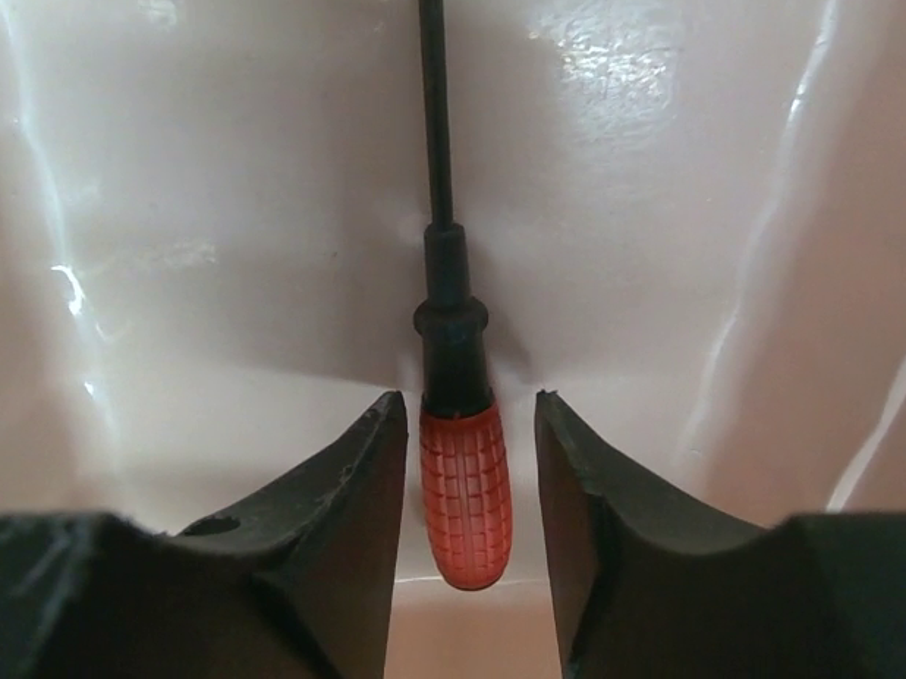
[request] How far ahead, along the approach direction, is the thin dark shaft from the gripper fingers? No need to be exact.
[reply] 28 mm
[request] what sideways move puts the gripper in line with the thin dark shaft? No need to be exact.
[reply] Left 6 mm
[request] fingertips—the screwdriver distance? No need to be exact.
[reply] 19 mm
